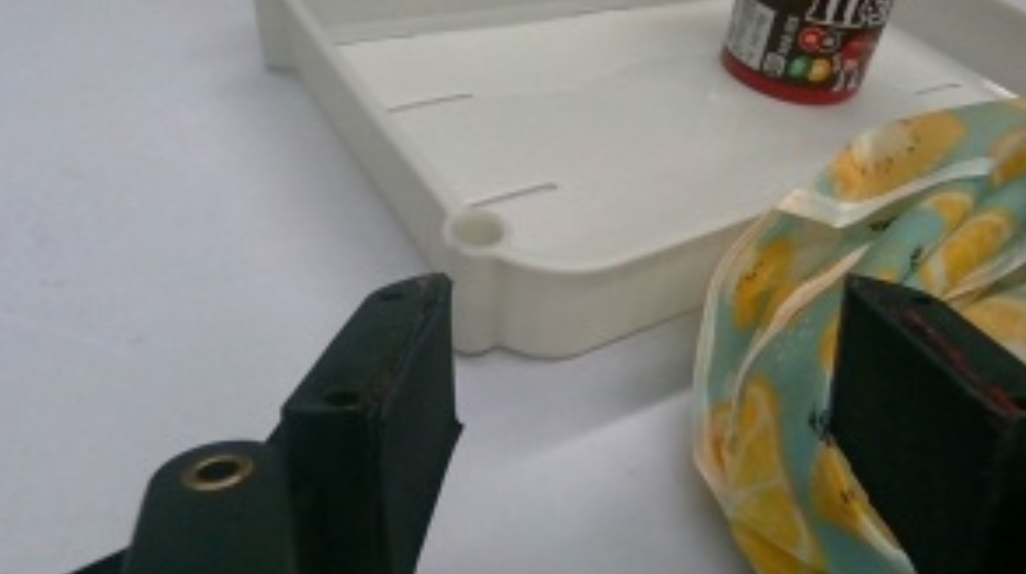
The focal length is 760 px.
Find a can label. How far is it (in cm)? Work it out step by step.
Pixel: (810, 12)
Edges: (737, 2), (877, 37)
Size in pixels = √((877 - 737)² + (37 - 2)²) = 144 px
True size ≈ 5.9 cm
Distance from the camera = focal length × true size / size in pixels = 760 × 5.9 / 144 = 31.1 cm
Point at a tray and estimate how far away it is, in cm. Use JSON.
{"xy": [502, 54], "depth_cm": 32.7}
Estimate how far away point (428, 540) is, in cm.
16.3
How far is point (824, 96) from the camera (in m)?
0.33
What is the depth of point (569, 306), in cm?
18.8
